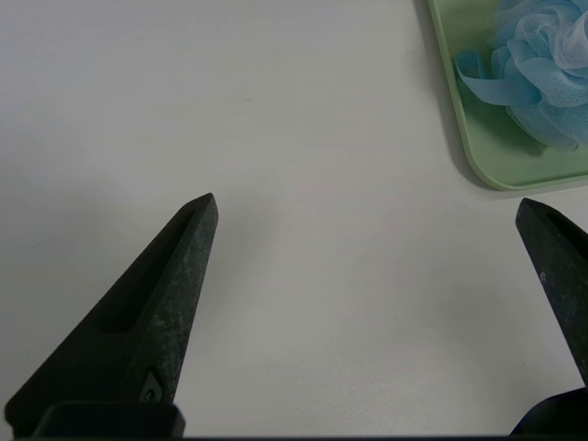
(1) The spot at 175,304 vs the spot at 543,66, which is nearer the lens?
Solution: the spot at 175,304
(2) What's the z-distance of the spot at 216,39 from the camera?
Solution: 29 centimeters
(3) distance from camera to the spot at 58,385?
Solution: 7 centimeters
(4) Is the spot at 299,274 less than 60 centimeters away from where the picture was taken? Reply YES or NO.
Solution: YES
(5) Find the distance between the spot at 425,66 and the camera.
Solution: 29 centimeters
(6) Camera distance of the spot at 40,79?
Solution: 27 centimeters
